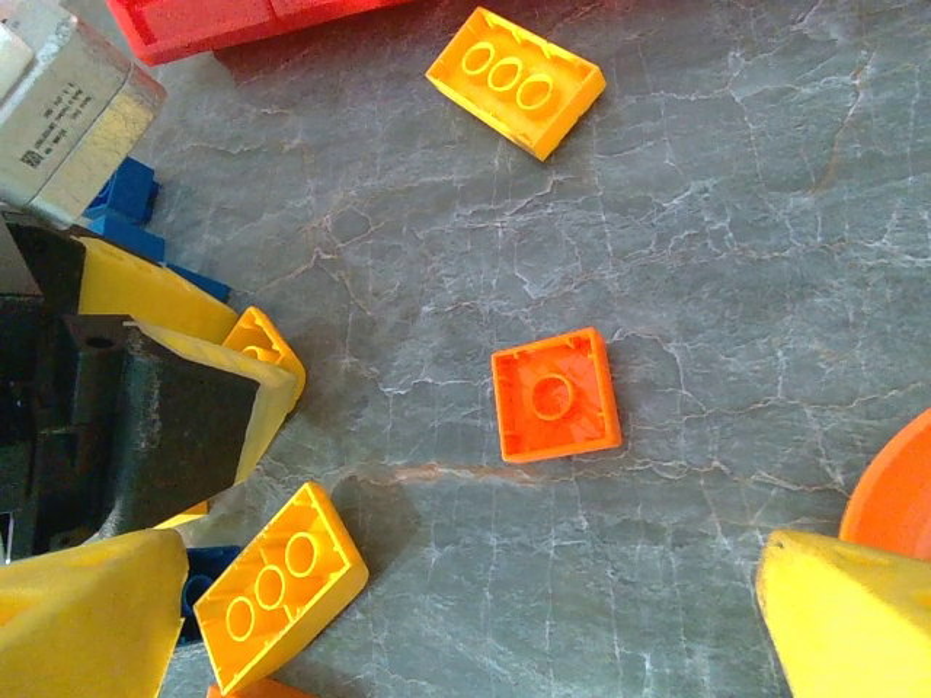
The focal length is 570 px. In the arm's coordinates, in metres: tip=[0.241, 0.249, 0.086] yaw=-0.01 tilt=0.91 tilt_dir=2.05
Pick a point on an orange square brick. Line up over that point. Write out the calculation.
Orange square brick: pixel (553, 394)
Spot straight below the gripper: (611, 548)
Offset right in the picture ≈ -0.009 m
Offset up in the picture ≈ 0.041 m
Picture right, in the arm's axes = (cos(yaw), sin(yaw)) = (cos(-0.01), sin(-0.01)) = (1.000, -0.010)
Picture up, in the arm's axes = (-sin(yaw), cos(yaw)) = (0.010, 1.000)
Move = offset right * picture right + offset up * picture up = -0.009 * (1.000, -0.010) + 0.041 * (0.010, 1.000) = (-0.009, 0.041) m
New position = tip + move = (0.241, 0.249) + (-0.009, 0.041) = (0.232, 0.290) m
Length of the move = sqrt((-0.009)^2 + 0.041^2) = 0.042 m
Lined up already (within 0.02 m)? 0.042 >= 0.02, so no
